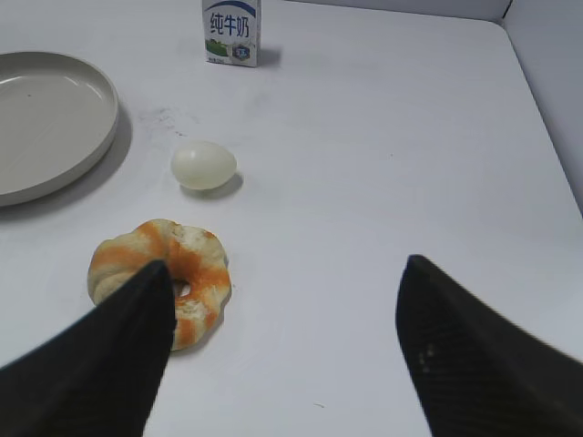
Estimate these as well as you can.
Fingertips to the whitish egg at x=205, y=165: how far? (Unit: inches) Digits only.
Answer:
11.4
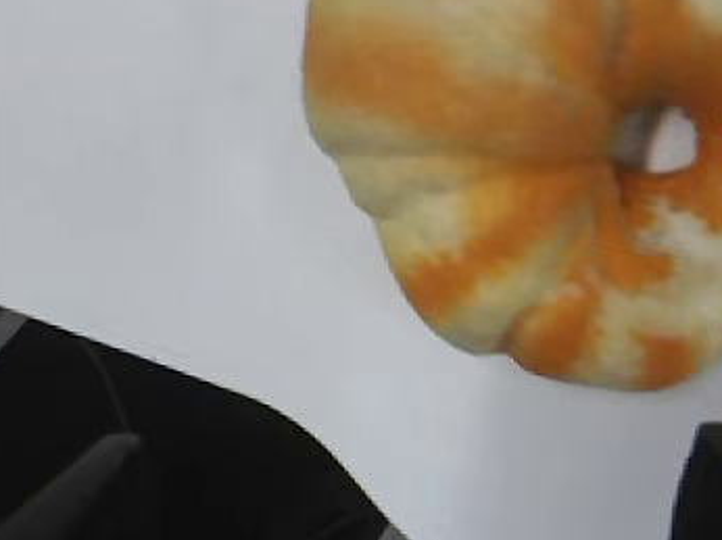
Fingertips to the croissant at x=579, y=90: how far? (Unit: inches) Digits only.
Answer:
2.9
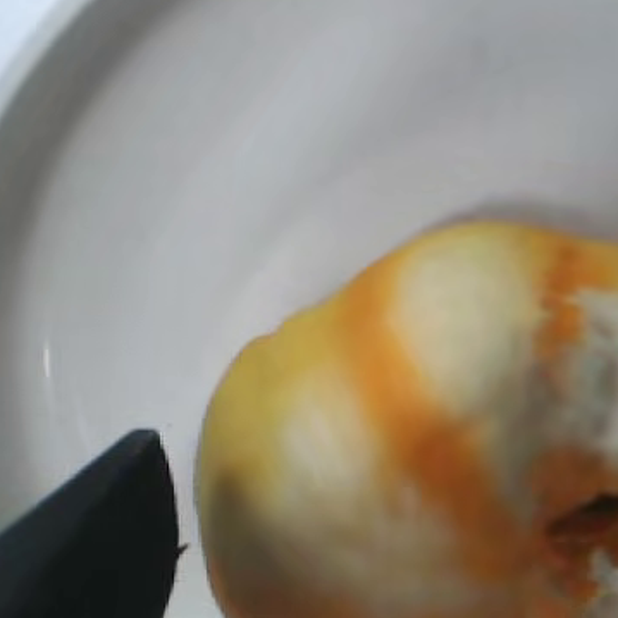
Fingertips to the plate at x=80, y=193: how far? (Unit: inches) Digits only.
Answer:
3.3
